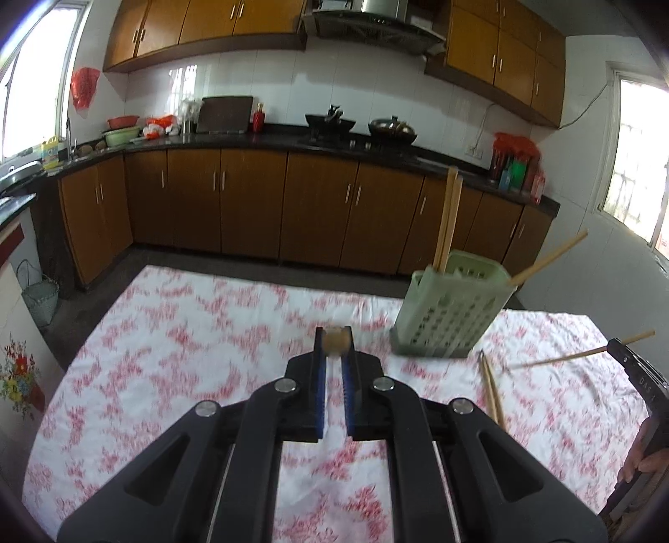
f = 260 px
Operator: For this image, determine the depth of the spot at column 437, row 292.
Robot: about 0.8 ft
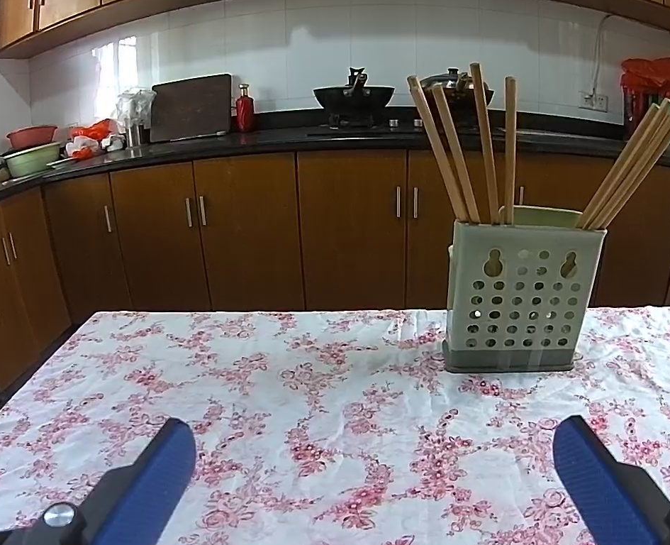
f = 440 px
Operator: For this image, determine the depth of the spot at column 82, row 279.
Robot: about 5.2 ft
